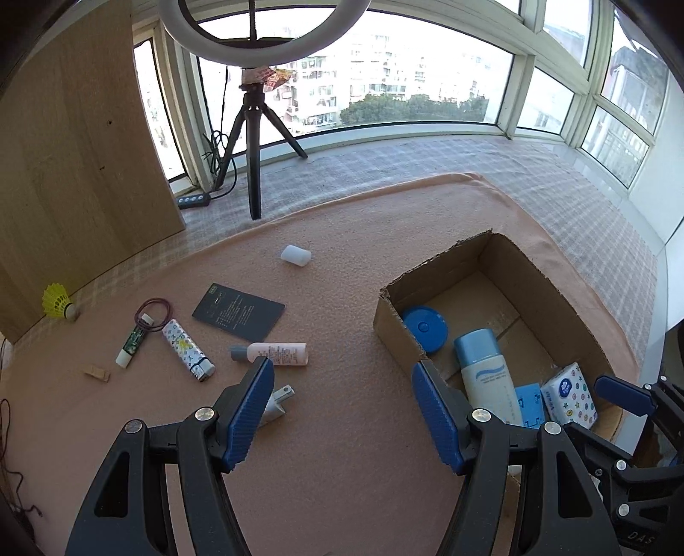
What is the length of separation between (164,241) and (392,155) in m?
0.447

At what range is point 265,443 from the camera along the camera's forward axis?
0.192 metres

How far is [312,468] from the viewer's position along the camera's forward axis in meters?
0.182

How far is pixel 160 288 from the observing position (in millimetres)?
279

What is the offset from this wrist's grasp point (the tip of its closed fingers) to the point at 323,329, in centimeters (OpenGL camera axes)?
(-2.0, -0.2, -12.6)

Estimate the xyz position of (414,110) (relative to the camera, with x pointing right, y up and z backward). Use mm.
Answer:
(177, 452, -526)

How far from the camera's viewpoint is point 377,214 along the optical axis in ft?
1.166

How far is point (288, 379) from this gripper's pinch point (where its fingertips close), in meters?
0.118

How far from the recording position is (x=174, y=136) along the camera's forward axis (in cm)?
32.2

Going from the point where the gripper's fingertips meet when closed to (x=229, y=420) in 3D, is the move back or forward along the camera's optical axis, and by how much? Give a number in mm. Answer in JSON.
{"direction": "back", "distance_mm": 61}

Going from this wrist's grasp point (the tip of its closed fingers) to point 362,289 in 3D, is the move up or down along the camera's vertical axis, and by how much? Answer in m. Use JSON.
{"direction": "up", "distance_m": 0.037}

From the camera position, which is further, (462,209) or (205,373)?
(462,209)

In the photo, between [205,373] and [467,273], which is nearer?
[205,373]

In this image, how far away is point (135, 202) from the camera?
271mm

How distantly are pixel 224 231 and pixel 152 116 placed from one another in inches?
10.59

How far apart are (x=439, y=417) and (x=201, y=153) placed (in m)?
0.459

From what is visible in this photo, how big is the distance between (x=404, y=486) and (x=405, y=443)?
0.132 ft

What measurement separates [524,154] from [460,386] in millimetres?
764

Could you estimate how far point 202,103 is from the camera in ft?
0.970

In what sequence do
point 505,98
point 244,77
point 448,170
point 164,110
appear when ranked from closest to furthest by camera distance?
point 244,77 → point 164,110 → point 448,170 → point 505,98

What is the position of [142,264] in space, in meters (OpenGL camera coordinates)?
(-0.298, 0.040, -0.306)

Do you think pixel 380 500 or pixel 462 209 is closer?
pixel 380 500

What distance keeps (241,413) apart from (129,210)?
0.374 m

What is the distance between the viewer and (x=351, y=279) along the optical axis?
0.957ft

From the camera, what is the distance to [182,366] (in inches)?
8.93

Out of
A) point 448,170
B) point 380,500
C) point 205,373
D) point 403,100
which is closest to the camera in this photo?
point 380,500

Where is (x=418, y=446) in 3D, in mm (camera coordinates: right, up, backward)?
(64, -134, -192)
